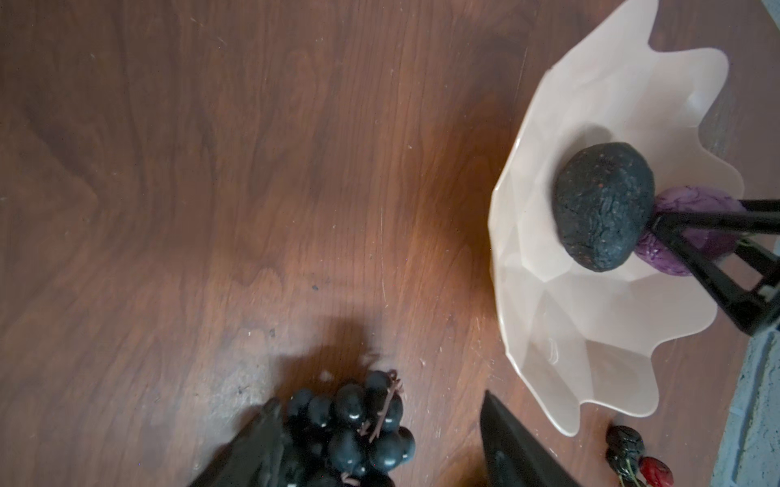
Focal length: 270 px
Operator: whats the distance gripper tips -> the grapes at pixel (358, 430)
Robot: About 0.057 metres straight-line.
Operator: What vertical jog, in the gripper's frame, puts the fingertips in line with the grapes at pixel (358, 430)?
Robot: You'd move 0.050 metres down.
